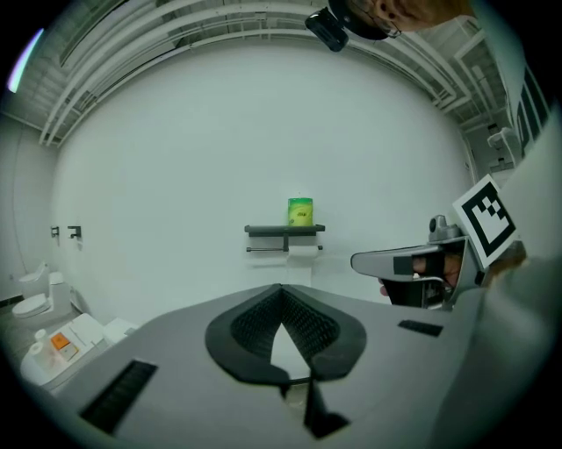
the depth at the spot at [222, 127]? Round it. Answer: From the viewpoint of this photo, the spot at [222, 127] is 52 cm away.
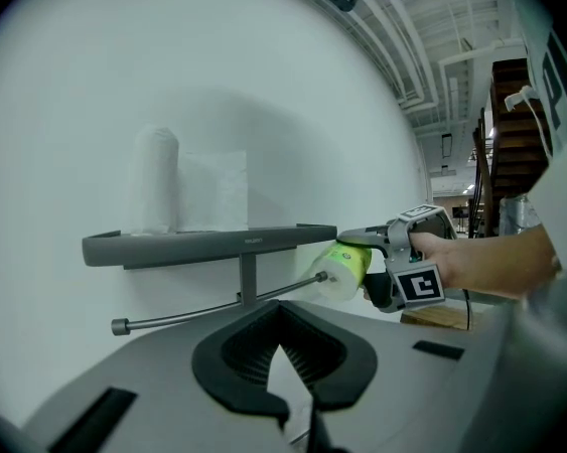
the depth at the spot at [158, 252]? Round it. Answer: From the viewpoint of this photo, the spot at [158, 252] is 9 cm away.
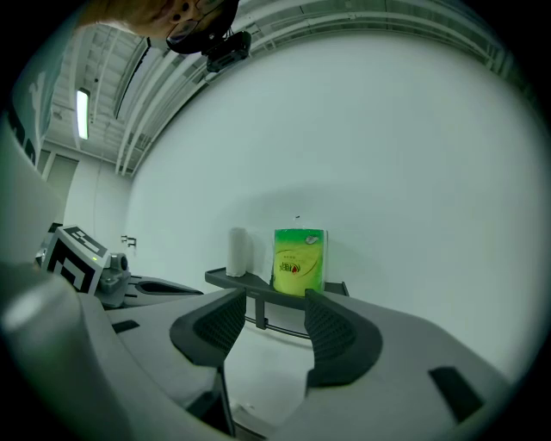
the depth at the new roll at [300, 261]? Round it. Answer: From the viewpoint of this photo, the new roll at [300, 261] is 18 cm away.
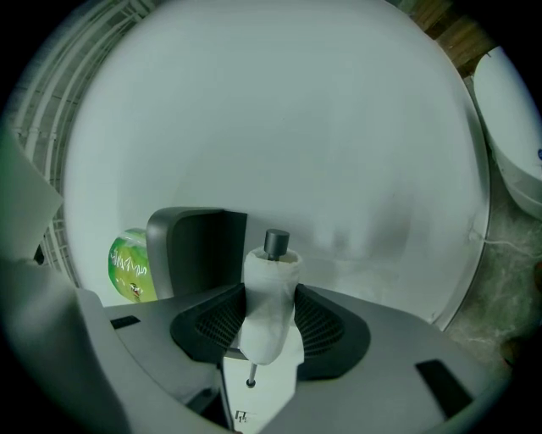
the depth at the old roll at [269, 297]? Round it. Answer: From the viewpoint of this photo, the old roll at [269, 297] is 8 cm away.
